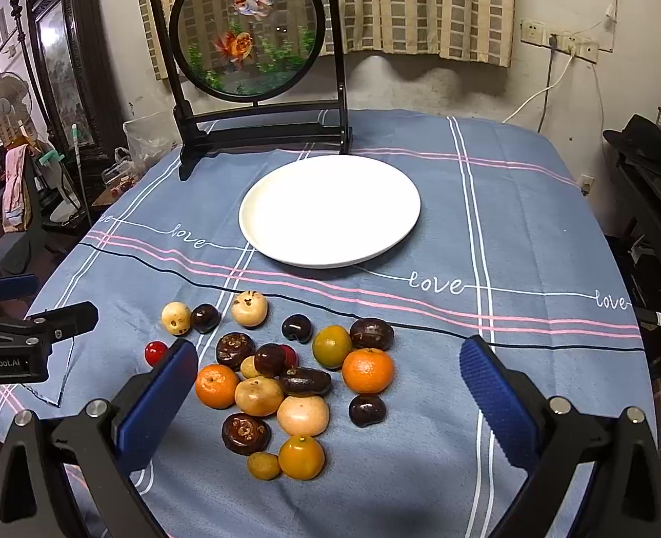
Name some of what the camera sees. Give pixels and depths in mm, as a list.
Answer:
- black-framed round goldfish screen (253, 53): 459 mm
- bare white plate (328, 211): 462 mm

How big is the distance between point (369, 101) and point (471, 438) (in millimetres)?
1175

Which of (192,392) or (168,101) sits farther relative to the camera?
(168,101)

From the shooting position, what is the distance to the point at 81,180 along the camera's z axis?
1316 mm

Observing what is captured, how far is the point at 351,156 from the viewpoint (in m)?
0.512

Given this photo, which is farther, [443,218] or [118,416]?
[443,218]

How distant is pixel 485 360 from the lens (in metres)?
0.092

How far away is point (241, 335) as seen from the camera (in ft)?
1.058

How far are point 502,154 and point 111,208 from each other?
787mm

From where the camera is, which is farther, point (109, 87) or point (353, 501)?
point (109, 87)

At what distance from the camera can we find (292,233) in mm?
437

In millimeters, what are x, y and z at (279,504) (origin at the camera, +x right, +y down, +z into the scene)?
(-43, 202, 211)

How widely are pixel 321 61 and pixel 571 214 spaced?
1.013m

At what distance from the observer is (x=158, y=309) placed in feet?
1.200

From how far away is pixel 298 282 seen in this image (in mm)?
384

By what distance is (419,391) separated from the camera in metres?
0.276

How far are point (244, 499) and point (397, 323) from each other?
0.233 metres

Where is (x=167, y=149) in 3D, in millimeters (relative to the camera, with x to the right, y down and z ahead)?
(-701, -500, 1150)
